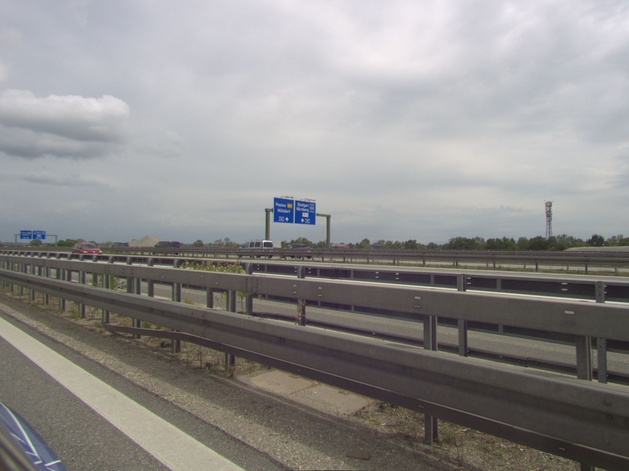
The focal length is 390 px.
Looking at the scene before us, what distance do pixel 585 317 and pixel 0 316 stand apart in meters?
12.1

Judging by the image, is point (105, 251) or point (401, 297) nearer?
point (401, 297)

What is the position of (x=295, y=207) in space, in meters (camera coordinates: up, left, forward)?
(4.73, 3.29, 67.04)

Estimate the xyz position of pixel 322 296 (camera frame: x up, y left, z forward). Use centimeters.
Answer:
(-170, -23, 1127)

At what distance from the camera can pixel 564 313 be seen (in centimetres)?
815

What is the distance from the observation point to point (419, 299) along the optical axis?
34.2 ft

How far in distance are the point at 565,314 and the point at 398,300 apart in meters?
3.87

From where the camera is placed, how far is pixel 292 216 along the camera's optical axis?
66591 mm

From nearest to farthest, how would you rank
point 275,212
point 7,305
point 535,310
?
point 535,310, point 7,305, point 275,212

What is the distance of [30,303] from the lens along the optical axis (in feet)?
36.3

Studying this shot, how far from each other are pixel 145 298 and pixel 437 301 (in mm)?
7941

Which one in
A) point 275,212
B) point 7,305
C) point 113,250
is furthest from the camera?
point 275,212

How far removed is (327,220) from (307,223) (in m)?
5.79

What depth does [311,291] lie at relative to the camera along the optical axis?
41.5ft

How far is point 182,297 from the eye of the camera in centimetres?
1164

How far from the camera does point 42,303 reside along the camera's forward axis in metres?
10.3

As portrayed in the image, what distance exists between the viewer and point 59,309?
30.5 feet

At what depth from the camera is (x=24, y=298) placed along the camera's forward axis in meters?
12.2

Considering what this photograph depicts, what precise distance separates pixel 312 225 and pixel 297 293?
2291 inches

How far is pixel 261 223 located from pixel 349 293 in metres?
52.8

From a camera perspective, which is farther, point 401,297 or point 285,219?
point 285,219

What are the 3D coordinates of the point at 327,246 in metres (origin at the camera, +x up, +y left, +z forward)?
(-2.05, -2.41, 73.45)

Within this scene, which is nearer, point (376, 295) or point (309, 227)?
point (376, 295)
